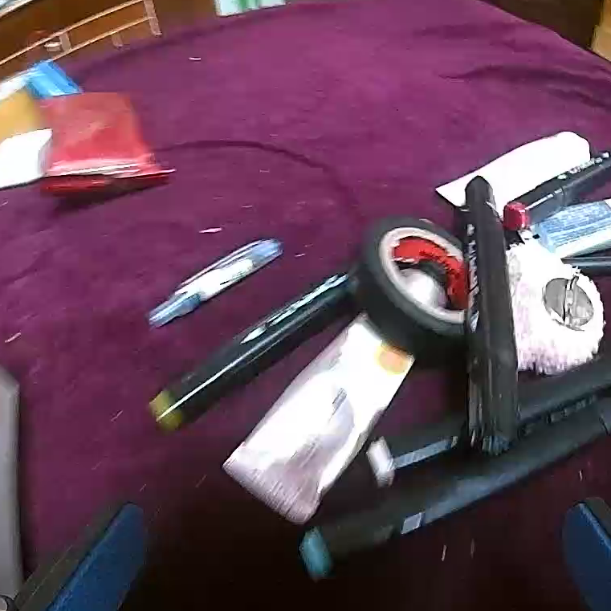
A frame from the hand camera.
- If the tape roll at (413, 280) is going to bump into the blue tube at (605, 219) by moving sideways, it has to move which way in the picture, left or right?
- Right
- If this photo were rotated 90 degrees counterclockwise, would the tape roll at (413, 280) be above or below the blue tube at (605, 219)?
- Below
